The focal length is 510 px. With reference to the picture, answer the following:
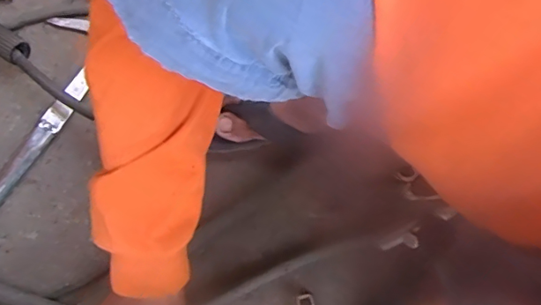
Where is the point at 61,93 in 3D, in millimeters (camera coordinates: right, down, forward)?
(-229, -64, 542)

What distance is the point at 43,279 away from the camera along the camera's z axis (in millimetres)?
501

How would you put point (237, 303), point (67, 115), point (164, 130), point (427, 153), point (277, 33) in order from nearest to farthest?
1. point (277, 33)
2. point (427, 153)
3. point (164, 130)
4. point (237, 303)
5. point (67, 115)

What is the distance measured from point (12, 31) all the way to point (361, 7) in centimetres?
53.0

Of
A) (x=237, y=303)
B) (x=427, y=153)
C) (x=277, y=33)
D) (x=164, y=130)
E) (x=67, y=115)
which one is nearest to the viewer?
(x=277, y=33)

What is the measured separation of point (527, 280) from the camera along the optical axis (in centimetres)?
23.1

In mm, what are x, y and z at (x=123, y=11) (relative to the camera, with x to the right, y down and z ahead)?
(-58, -56, 199)

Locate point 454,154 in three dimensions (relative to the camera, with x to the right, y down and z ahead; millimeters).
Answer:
(80, 1, 232)

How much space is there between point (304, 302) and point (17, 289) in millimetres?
279

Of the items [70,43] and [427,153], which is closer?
[427,153]

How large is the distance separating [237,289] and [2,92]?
1.129ft

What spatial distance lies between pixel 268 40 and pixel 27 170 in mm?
425

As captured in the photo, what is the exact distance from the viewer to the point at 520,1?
6.02 inches

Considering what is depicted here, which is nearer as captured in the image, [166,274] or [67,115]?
[166,274]

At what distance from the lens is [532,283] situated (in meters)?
0.225

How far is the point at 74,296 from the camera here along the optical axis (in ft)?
1.607

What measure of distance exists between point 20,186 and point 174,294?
238 mm

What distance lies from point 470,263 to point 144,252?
0.214 m

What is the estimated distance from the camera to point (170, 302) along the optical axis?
0.400 metres

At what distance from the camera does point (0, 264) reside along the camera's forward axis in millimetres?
498

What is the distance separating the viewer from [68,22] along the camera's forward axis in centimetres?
59.4

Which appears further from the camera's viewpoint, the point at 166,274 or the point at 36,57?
the point at 36,57

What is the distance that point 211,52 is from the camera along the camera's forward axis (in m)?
0.205
